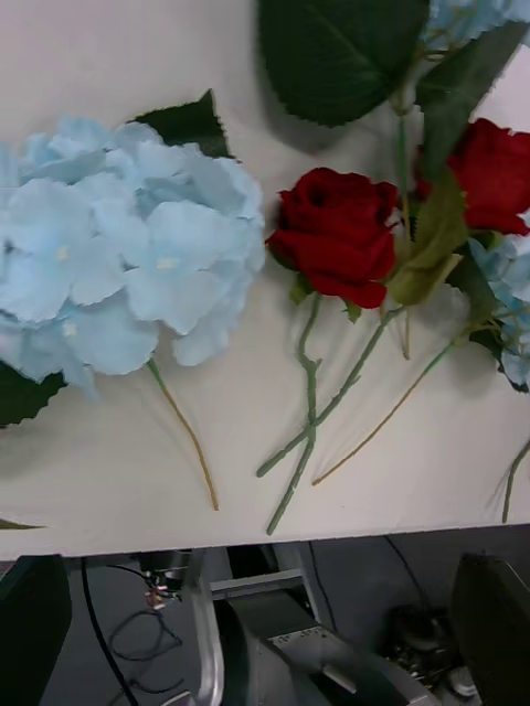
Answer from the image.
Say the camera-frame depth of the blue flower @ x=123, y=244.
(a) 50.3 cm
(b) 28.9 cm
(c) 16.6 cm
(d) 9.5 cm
(c) 16.6 cm

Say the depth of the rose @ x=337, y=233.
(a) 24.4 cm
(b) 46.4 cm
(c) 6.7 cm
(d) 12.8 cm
(a) 24.4 cm

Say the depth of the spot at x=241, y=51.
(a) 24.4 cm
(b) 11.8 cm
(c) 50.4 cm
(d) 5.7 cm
(a) 24.4 cm

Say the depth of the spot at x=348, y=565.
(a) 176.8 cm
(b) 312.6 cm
(a) 176.8 cm

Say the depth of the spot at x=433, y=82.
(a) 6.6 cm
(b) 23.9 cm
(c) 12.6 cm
(b) 23.9 cm

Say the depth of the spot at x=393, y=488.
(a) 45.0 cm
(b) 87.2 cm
(a) 45.0 cm

